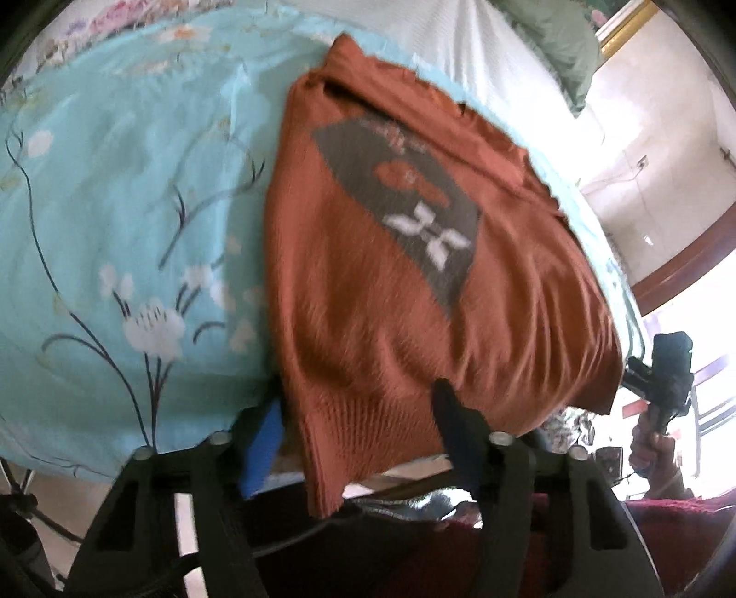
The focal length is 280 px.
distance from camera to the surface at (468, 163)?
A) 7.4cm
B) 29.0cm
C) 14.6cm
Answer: B) 29.0cm
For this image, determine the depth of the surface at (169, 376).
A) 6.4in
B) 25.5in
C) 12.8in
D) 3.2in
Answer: D) 3.2in
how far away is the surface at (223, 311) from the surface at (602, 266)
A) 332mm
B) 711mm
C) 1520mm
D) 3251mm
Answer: B) 711mm
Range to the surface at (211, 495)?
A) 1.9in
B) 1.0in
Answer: A) 1.9in
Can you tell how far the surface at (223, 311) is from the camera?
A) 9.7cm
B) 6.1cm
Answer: A) 9.7cm
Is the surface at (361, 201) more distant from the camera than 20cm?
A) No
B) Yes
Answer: A) No
